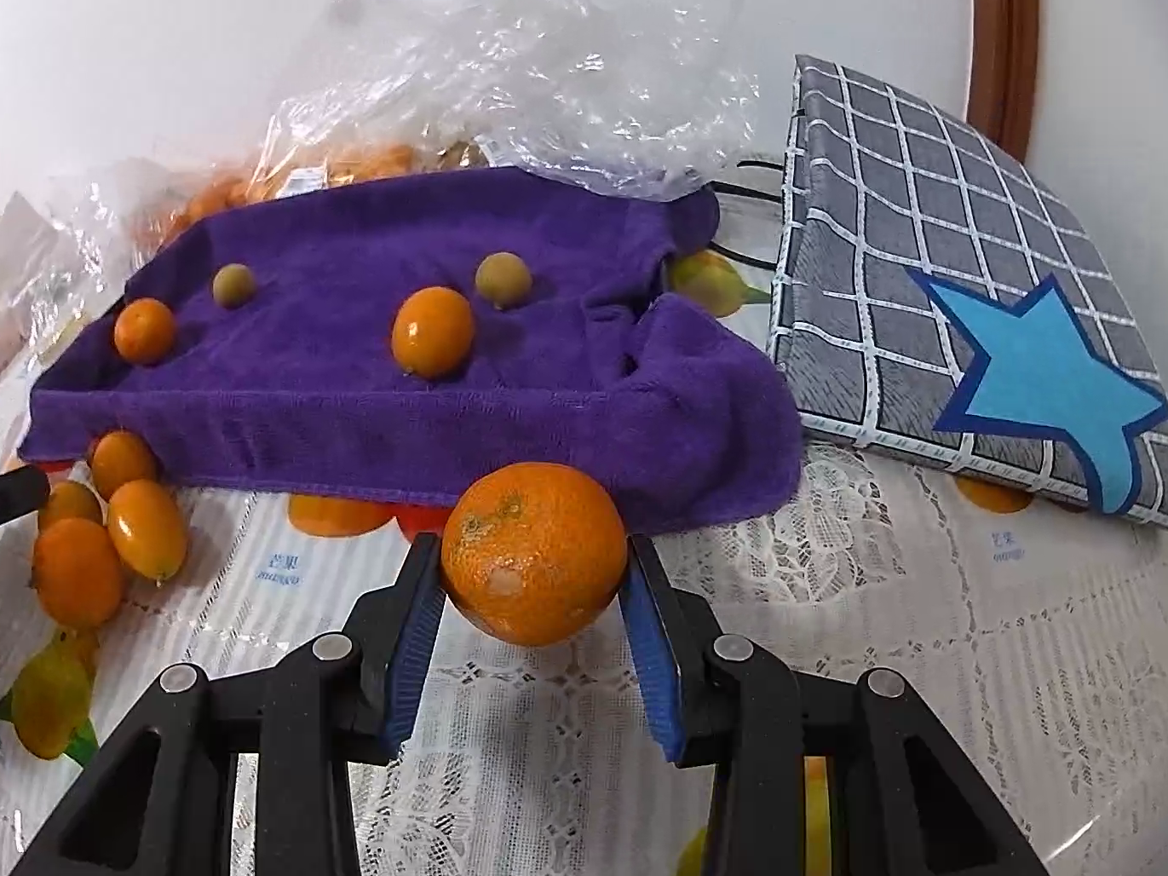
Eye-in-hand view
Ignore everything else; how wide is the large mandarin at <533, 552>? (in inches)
Roughly 1.5 inches.

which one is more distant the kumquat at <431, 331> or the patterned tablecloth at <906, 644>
The kumquat.

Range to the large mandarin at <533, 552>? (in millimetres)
Roughly 99 millimetres.

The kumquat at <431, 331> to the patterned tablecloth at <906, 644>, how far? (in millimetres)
Roughly 192 millimetres.

